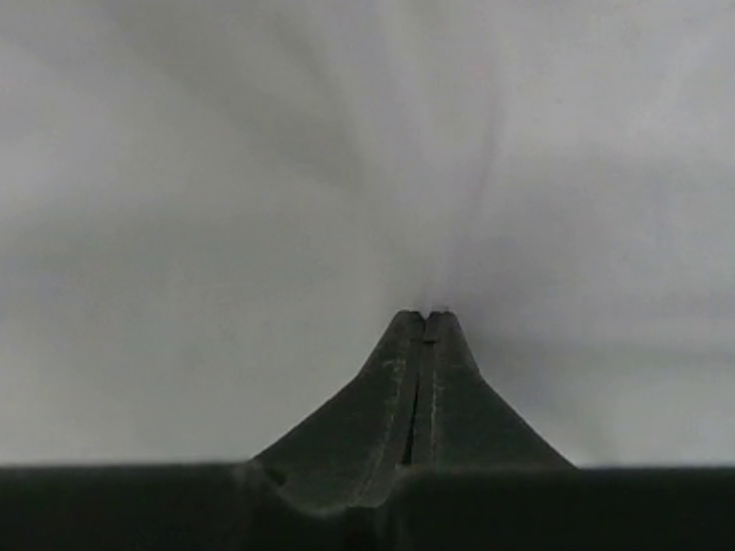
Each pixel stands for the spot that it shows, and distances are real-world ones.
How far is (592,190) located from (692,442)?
0.056 m

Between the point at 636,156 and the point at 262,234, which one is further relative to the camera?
the point at 262,234

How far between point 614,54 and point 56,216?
11.4 centimetres

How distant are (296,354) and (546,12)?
0.274 ft

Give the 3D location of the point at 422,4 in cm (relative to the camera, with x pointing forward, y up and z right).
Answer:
(13.6, 4.8, 1.0)

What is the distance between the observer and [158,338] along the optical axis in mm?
171

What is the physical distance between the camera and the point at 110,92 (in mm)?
155

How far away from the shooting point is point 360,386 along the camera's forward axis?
106 mm

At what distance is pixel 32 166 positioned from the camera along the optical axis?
16.4 centimetres

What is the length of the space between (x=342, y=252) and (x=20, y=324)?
74mm

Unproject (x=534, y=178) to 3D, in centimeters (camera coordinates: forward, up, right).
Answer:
(13.9, 1.8, 3.0)

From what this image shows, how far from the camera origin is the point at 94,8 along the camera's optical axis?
15.0cm

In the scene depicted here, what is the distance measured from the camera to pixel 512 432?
0.089 m

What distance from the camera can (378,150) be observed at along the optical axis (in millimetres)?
146

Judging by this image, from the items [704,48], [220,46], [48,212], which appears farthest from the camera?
[48,212]

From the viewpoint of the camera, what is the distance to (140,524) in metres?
0.034

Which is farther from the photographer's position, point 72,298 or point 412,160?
point 72,298

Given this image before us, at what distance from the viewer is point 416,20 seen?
137mm

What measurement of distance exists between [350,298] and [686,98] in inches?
2.91

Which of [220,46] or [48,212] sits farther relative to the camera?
[48,212]

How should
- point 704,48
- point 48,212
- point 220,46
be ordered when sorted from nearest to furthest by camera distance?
point 704,48 < point 220,46 < point 48,212

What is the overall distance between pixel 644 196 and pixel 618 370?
0.117 ft

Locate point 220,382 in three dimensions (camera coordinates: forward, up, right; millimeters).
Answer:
(172, -22, -30)
